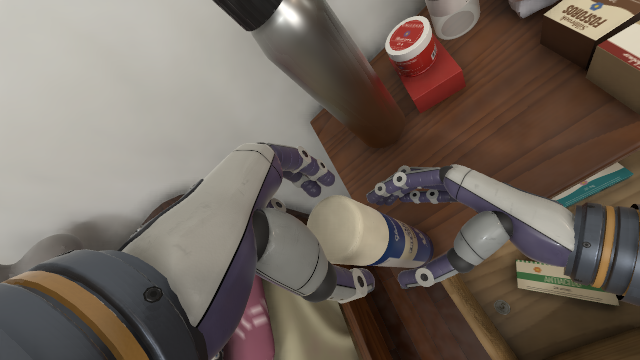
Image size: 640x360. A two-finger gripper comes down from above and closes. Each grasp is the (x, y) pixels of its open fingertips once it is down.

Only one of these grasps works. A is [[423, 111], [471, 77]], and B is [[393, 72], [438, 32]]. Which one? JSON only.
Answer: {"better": "B", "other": "finger_hits_object"}

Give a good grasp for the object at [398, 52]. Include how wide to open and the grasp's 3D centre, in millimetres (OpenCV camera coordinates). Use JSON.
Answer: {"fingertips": [[391, 69], [440, 37]], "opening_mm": 79, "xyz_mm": [148, -196, 367]}

